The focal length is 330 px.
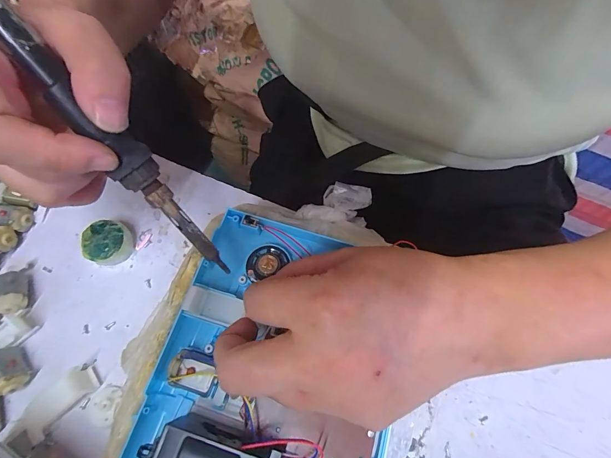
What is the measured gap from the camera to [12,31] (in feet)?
0.42

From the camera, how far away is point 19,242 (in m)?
0.26

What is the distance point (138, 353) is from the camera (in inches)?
7.52

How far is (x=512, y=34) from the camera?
0.515ft

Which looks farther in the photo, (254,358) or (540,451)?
(540,451)

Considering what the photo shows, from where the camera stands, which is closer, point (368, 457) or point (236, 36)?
point (368, 457)

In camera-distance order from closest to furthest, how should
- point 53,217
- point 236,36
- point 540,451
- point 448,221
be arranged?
point 540,451, point 53,217, point 448,221, point 236,36

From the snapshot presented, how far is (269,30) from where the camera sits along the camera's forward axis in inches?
9.26

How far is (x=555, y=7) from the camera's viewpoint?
0.14 metres

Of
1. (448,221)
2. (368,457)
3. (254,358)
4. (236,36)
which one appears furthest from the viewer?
(236,36)

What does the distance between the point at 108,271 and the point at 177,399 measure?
119mm

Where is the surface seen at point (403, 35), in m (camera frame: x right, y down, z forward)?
(0.053, -0.105, 0.177)

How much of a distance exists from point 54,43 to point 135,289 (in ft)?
0.54

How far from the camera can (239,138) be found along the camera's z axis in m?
0.96

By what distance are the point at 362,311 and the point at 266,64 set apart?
94.0 centimetres

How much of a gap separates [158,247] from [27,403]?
4.97 inches

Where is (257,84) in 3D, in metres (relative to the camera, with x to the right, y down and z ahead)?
(-0.133, -0.398, 0.899)

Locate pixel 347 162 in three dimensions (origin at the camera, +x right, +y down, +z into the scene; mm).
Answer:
(43, -68, 330)

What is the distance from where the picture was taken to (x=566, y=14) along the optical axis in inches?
5.64

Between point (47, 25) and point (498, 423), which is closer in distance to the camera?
point (47, 25)

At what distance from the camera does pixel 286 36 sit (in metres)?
0.22

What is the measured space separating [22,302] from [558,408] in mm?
372

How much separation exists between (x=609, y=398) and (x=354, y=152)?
0.875 feet
